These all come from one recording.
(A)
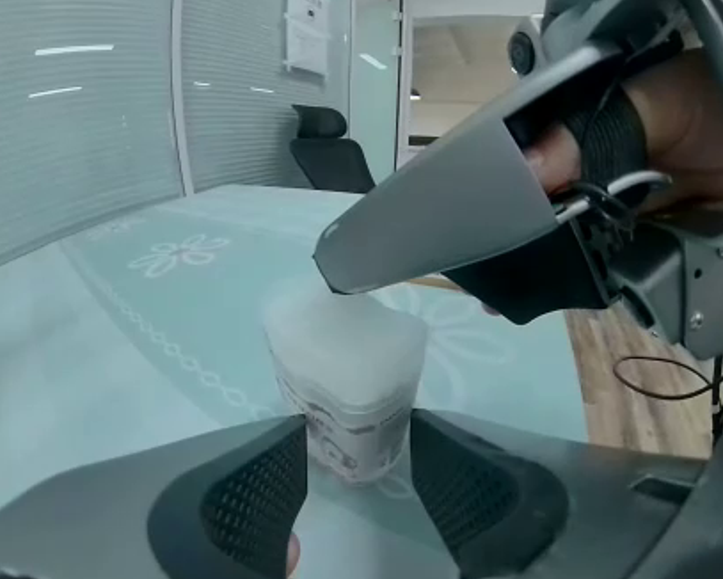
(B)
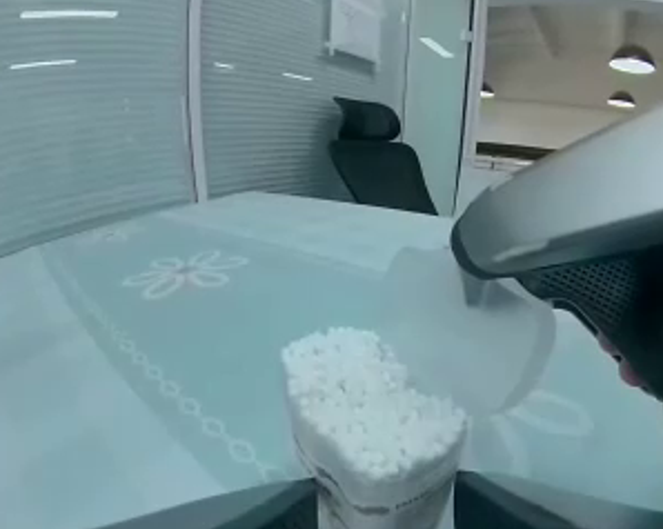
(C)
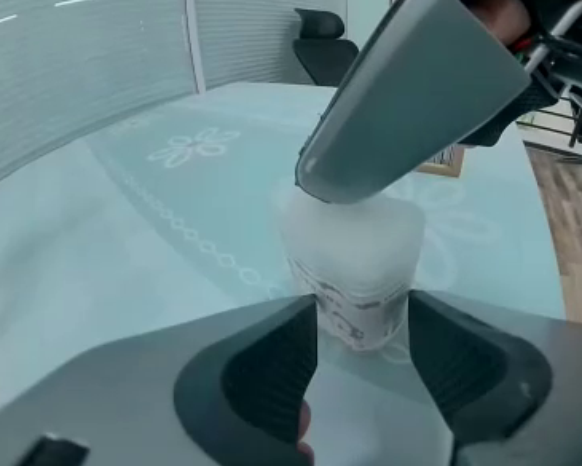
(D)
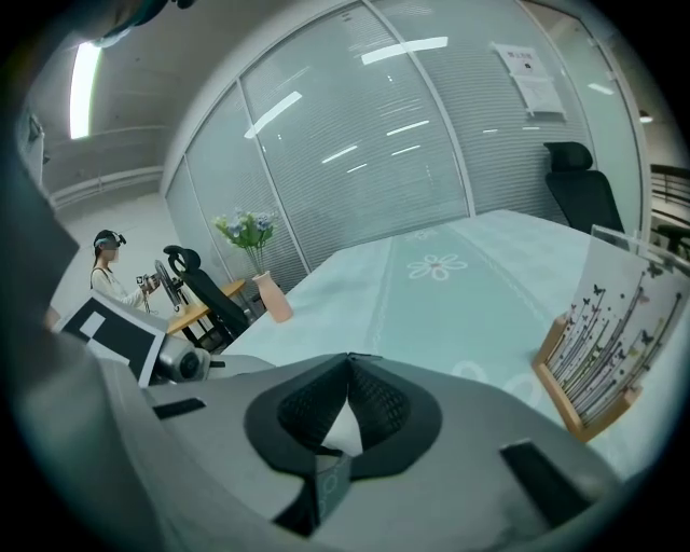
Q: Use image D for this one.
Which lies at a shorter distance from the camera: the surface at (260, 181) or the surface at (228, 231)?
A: surface at (228, 231)
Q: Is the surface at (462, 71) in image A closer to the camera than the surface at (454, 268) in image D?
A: no
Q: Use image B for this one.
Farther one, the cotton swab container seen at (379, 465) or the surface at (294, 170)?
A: surface at (294, 170)
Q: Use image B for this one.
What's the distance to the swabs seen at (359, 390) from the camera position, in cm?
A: 9.7
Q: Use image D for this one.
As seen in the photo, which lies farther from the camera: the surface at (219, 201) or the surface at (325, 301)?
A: surface at (219, 201)
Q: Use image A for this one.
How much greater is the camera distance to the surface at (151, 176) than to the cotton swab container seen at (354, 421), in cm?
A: 58.2
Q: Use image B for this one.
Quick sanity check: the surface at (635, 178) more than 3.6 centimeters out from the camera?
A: yes
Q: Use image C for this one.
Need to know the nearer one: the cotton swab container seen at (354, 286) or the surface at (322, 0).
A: cotton swab container seen at (354, 286)
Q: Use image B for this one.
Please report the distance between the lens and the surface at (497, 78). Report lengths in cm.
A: 442.0
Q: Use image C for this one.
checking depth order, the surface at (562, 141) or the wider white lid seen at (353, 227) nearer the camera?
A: wider white lid seen at (353, 227)
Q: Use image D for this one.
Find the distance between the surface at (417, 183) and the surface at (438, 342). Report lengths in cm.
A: 80.6
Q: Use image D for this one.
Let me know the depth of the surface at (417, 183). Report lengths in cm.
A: 73.0
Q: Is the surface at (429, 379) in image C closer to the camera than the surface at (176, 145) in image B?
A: yes
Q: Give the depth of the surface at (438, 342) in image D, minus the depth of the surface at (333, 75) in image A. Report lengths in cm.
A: -105.1
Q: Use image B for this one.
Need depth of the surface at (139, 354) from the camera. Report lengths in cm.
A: 25.5
